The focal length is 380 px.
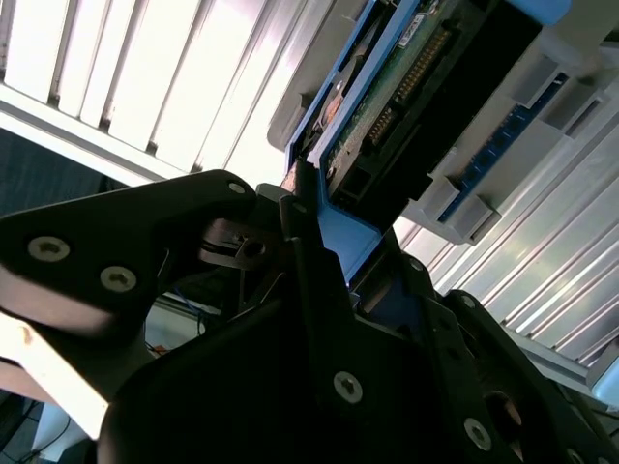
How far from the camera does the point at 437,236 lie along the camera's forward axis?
1.176ft

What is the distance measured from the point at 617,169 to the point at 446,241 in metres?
0.153

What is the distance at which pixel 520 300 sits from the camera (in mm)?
398

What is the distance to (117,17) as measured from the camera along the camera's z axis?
268 mm

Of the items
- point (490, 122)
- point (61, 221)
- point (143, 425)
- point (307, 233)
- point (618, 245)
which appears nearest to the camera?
point (143, 425)

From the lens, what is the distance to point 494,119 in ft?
0.977

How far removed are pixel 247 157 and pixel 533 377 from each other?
0.269 m

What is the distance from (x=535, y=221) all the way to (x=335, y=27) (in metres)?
0.248

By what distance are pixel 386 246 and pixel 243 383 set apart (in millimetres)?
81

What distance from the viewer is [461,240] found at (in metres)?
0.353

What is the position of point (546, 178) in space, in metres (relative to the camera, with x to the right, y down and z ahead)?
(0.207, -0.045, 0.329)

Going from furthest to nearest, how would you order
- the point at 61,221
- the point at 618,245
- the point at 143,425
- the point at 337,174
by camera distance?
the point at 618,245 > the point at 337,174 > the point at 61,221 > the point at 143,425

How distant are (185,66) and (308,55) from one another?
0.092m

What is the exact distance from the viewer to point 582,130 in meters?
0.279

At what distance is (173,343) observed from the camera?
1.373 metres

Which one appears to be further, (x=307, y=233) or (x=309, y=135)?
(x=309, y=135)

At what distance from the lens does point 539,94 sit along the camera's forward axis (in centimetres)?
26.6

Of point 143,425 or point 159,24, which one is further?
point 159,24

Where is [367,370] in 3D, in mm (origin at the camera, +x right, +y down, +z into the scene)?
(11, 25, 69)

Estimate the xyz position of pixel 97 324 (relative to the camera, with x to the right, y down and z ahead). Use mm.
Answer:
(-35, 16, 63)

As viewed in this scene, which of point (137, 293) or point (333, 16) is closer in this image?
point (137, 293)

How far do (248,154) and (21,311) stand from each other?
0.267 m

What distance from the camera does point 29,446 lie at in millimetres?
1672
